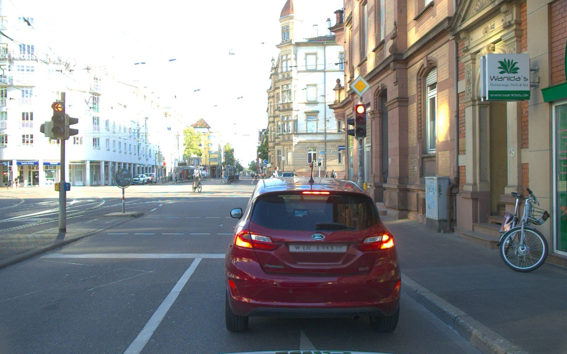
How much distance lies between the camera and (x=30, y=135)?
61353 mm

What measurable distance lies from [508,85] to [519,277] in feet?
9.59

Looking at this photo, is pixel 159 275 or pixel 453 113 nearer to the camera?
pixel 159 275

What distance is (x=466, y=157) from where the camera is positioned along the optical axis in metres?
10.7

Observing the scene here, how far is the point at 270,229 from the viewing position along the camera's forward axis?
419 centimetres

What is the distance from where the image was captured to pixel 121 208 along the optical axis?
20.1 metres

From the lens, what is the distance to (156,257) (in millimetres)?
8739

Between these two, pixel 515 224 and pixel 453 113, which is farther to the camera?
pixel 453 113

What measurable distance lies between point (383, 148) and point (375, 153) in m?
0.34

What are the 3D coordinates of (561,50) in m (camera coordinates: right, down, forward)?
(4.19, -1.81, 7.31)

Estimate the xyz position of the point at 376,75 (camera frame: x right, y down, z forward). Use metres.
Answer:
(3.11, -3.32, 16.76)

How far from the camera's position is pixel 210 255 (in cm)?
898

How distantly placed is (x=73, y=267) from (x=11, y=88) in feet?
207

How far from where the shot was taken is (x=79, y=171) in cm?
6874

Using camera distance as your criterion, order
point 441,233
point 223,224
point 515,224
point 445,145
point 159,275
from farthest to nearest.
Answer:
point 223,224 > point 445,145 > point 441,233 > point 515,224 > point 159,275

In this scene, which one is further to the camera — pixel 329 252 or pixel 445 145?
pixel 445 145

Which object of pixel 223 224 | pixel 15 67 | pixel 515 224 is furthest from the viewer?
pixel 15 67

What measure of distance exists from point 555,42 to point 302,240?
5780 mm

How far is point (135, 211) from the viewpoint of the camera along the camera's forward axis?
60.8ft

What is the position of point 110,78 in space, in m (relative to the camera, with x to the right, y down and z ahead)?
(-26.75, -13.72, 72.01)

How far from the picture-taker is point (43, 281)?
670 cm

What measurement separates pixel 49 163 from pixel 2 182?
27.8 ft

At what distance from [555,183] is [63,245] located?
9240mm
